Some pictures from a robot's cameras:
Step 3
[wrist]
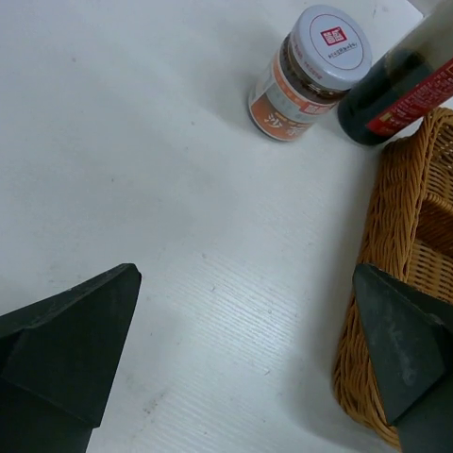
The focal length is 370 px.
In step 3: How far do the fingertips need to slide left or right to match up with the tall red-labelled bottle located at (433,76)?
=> right by 139 millimetres
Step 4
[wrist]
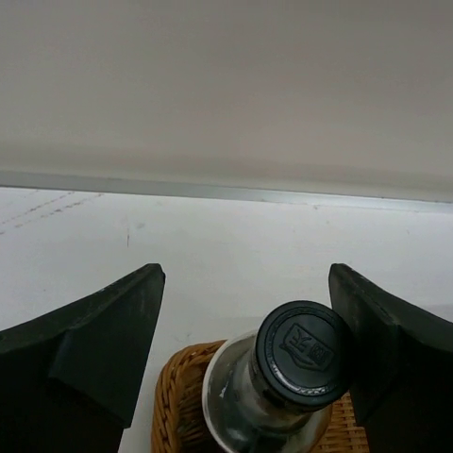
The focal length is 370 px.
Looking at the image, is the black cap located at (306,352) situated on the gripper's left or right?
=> right
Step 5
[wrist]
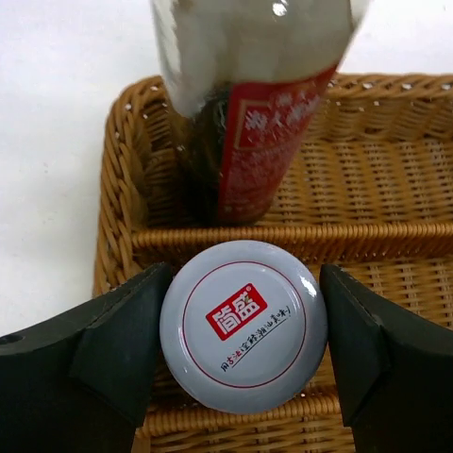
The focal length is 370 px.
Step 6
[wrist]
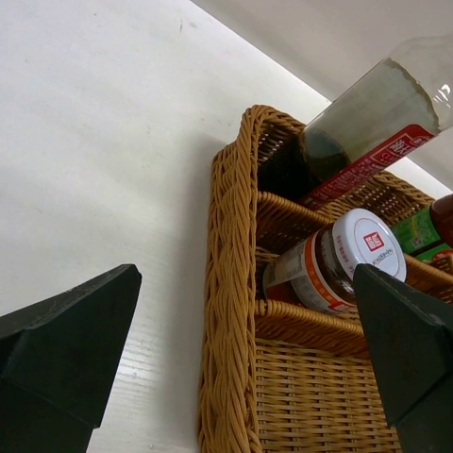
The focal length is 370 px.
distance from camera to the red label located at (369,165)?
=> 263 millimetres
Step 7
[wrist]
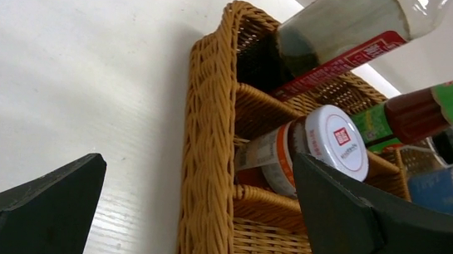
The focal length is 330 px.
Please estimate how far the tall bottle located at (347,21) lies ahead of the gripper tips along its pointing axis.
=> 122 millimetres
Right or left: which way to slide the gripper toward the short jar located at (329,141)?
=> right
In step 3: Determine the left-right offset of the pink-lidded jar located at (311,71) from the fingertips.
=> right by 42 millimetres
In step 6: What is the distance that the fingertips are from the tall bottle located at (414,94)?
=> 164 millimetres
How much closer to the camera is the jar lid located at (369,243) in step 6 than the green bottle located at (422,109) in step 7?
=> 69 millimetres
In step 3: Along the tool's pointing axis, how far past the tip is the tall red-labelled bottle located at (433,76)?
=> 183 millimetres
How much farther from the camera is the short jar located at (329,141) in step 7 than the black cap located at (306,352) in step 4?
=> 116 millimetres
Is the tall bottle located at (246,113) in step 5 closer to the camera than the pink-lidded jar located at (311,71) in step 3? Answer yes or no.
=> yes
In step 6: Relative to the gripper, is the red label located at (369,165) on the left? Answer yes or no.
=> no
